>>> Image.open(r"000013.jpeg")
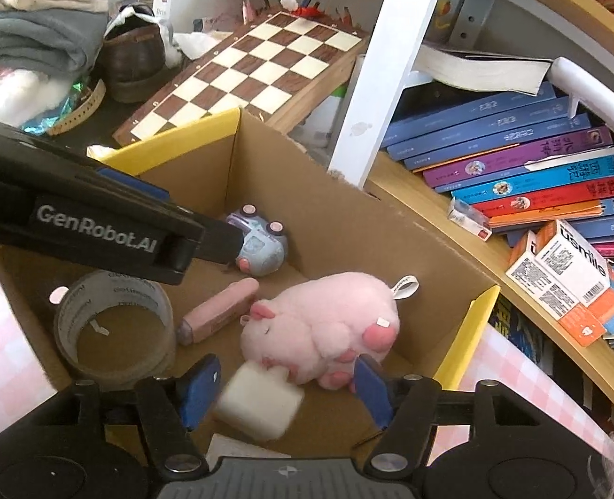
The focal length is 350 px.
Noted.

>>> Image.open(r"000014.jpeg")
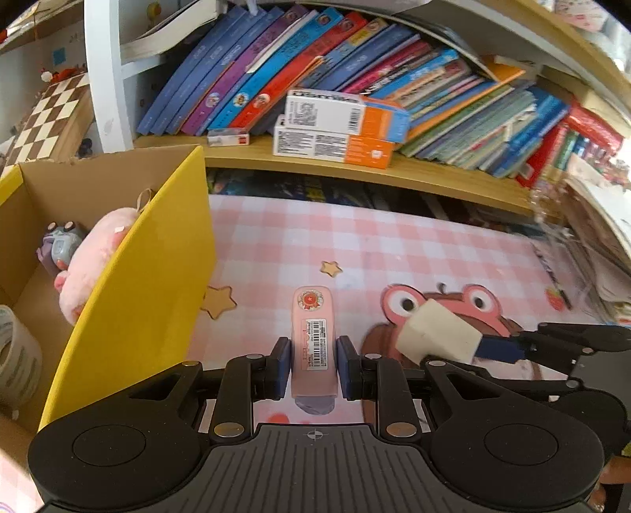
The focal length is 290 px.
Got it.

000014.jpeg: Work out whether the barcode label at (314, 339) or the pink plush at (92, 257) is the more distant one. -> the pink plush
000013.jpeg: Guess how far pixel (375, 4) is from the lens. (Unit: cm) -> ~49.9 centimetres
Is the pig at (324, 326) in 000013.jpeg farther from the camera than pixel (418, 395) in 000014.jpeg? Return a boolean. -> true
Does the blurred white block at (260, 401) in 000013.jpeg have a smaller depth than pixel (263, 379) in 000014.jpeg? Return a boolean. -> false
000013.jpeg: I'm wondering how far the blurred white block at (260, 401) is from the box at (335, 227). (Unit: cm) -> ~14.0 centimetres
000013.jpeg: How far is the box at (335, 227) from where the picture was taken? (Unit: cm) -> ~26.5 centimetres
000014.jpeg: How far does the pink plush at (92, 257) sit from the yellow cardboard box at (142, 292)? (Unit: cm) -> ~8.7 centimetres
